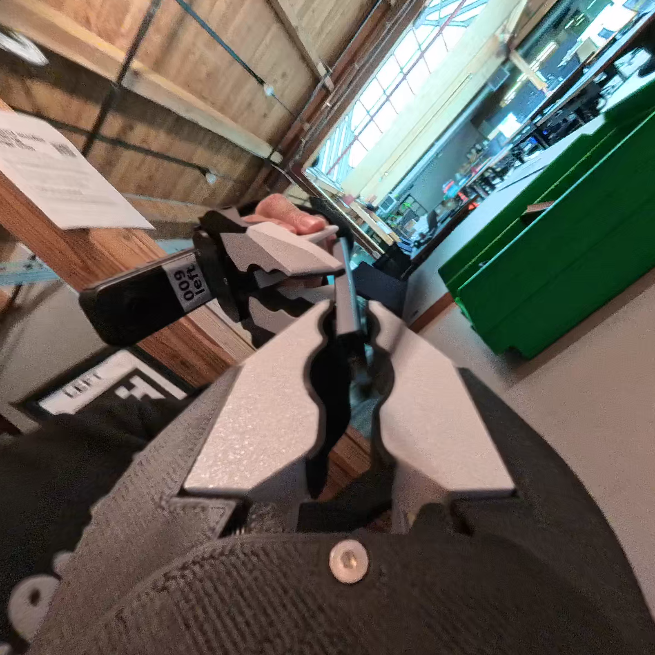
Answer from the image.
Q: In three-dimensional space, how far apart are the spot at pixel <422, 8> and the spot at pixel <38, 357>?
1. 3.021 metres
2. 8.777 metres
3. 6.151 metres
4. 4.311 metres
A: 3.
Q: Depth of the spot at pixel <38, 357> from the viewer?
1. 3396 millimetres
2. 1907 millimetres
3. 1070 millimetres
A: 1.
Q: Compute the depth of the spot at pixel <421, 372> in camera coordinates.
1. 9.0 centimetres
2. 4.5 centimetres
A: 1.
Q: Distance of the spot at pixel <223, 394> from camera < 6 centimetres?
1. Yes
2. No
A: 2.
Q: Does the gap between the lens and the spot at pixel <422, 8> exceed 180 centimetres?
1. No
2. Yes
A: 2.
